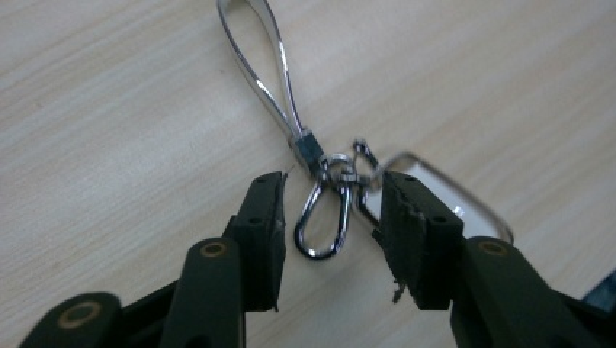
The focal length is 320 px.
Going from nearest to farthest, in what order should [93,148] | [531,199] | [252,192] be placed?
[252,192], [93,148], [531,199]

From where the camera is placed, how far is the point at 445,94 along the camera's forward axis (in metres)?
0.154

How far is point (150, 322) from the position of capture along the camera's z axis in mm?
60

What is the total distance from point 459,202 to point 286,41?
109mm

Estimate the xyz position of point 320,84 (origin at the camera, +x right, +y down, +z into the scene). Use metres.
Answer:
(0.006, -0.041, 0.146)

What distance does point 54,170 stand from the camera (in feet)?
0.414

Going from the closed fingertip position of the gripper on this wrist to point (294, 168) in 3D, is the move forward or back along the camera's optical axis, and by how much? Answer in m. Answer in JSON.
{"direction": "forward", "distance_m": 0.027}

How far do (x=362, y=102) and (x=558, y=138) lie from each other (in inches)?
4.15

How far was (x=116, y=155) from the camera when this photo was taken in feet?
0.427

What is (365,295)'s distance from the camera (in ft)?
0.457

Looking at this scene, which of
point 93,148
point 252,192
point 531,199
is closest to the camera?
point 252,192

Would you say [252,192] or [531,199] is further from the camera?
[531,199]

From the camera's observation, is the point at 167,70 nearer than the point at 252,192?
No

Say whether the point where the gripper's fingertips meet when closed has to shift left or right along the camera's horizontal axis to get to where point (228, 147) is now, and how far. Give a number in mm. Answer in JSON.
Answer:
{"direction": "left", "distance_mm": 44}

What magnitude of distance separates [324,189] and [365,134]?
3.2 cm

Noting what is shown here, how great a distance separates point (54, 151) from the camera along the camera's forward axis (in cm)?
12.7

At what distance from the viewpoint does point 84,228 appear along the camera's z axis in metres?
0.126

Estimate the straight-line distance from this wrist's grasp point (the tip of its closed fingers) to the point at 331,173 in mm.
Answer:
26

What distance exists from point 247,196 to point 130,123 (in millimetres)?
80

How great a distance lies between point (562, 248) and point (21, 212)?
24.3 centimetres

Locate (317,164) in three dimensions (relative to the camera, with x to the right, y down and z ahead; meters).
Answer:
(0.004, -0.004, 0.137)

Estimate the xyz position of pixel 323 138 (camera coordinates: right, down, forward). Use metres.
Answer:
(0.007, -0.016, 0.143)

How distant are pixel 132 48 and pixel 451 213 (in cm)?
14.1

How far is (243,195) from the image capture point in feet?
0.446

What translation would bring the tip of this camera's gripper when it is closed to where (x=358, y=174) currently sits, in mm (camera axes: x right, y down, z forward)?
(13, -7, 27)

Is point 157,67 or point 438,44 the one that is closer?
point 157,67

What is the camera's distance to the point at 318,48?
0.147 meters
